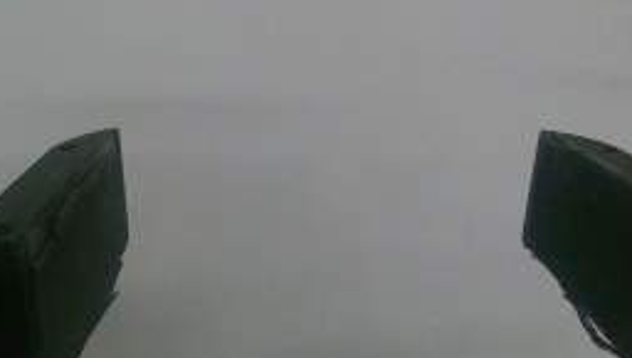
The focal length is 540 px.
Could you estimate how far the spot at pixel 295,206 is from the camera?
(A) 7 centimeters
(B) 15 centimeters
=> (B)
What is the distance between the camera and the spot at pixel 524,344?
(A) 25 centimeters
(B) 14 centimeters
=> (B)
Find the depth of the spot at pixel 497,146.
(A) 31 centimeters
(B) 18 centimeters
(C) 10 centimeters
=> (B)
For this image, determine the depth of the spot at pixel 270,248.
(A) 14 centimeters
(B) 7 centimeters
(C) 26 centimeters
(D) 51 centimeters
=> (A)
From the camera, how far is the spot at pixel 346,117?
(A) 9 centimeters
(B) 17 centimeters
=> (B)
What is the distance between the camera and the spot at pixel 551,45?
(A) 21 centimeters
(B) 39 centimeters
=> (A)
